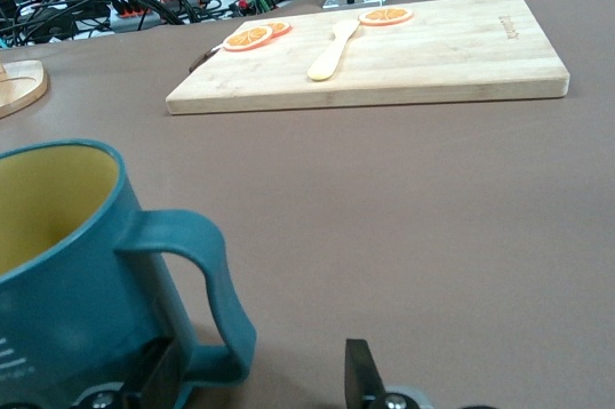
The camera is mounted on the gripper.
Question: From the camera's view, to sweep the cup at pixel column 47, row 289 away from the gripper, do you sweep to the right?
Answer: No

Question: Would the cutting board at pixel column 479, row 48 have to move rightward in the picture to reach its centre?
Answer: No

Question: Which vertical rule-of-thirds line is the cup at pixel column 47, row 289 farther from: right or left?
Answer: Right

